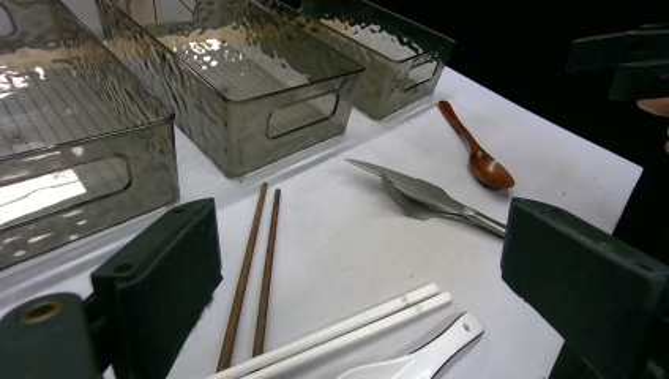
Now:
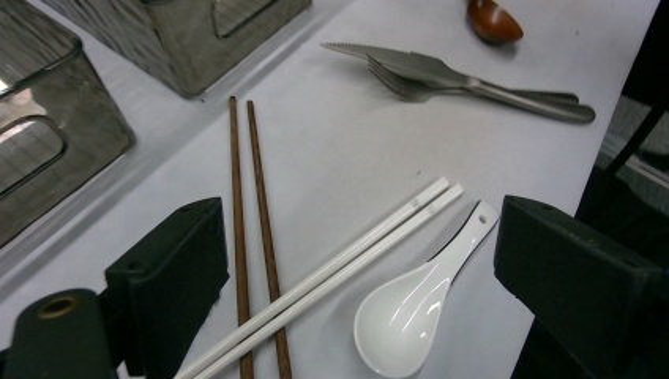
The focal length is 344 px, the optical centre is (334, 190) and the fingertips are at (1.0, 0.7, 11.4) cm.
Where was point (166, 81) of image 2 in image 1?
[217, 161]
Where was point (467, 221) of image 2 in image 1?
[451, 326]
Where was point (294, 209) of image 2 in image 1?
[293, 281]
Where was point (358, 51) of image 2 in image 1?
[375, 169]
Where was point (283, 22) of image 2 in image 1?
[318, 140]
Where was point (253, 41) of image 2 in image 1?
[291, 148]
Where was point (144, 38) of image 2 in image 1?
[214, 127]
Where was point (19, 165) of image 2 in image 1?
[95, 187]
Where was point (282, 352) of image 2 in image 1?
out of view
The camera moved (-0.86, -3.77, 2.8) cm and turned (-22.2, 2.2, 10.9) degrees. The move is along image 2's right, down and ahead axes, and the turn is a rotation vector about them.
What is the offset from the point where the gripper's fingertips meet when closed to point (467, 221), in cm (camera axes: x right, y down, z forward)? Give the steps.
In image 1: (451, 326)
Lens distortion: small
Without the rotation = (451, 326) rotated by (22.2, -2.2, -10.9) degrees = (440, 165)
Parallax in y = 165 − 221 = -56 px
Pixels from centre = 165 − 190 = -25 px
Depth = (focal length × move down − pixels from centre × move ahead) ÷ parallax = (344 × (-3.77) − (-25) × 2.8) ÷ (-56) = (-1296.88 − (-70)) ÷ (-56) = -1226.88 ÷ (-56) = 21.9 cm
Right of the camera = (x − centre x) × depth ÷ focal length = (467 − 334) × 21.9 ÷ 344 = 8.5 cm
Down from the camera = (y − centre y) × depth ÷ focal length = (221 − 190) × 21.9 ÷ 344 = 2.0 cm
From the fingertips = (right, down, depth) − fingertips = (8.5, 2.0, 21.9) − (1.0, 0.7, 11.4) = (7.5, 1.3, 10.5) cm
Is that point where the fingertips would close? no
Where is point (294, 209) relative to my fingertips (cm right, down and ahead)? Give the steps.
In image 1: (293, 281)
Lens distortion: small
Without the rotation = (293, 281) rotated by (22.2, -2.2, -10.9) degrees = (286, 154)
Parallax in y = 154 − 209 = -55 px
Pixels from centre = 154 − 190 = -36 px
Depth = (focal length × move down − pixels from centre × move ahead) ÷ parallax = (344 × (-3.77) − (-36) × 2.8) ÷ (-55) = (-1296.88 − (-100.8)) ÷ (-55) = -1196.08 ÷ (-55) = 21.7 cm
Right of the camera = (x − centre x) × depth ÷ focal length = (294 − 334) × 21.7 ÷ 344 = -2.5 cm
Down from the camera = (y − centre y) × depth ÷ focal length = (209 − 190) × 21.7 ÷ 344 = 1.2 cm
From the fingertips = (right, down, depth) − fingertips = (-2.5, 1.2, 21.7) − (1.0, 0.7, 11.4) = (-3.5, 0.5, 10.3) cm
Is that point where the fingertips would close? no
